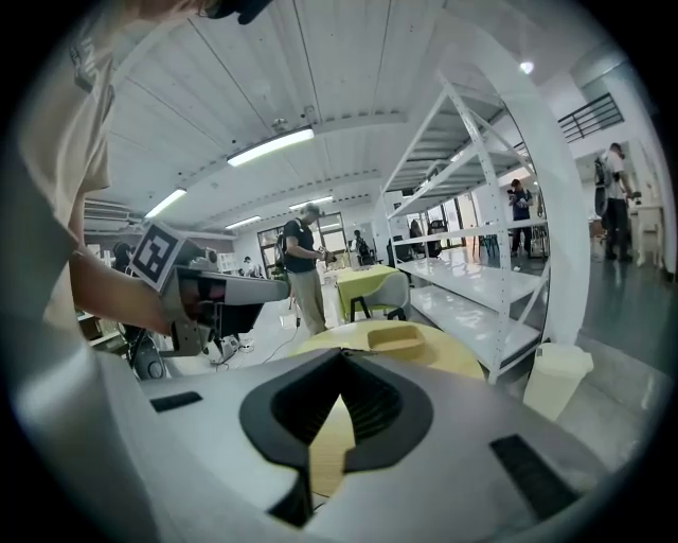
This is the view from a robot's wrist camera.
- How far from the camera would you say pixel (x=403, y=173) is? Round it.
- Around 173 cm
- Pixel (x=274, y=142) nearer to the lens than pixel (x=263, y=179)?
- Yes
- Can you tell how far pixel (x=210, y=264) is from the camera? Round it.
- Around 18 cm
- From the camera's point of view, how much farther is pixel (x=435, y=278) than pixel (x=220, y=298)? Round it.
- Around 124 cm
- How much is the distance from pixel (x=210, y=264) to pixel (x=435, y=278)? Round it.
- Around 163 cm
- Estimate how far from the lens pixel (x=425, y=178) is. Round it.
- Around 198 cm
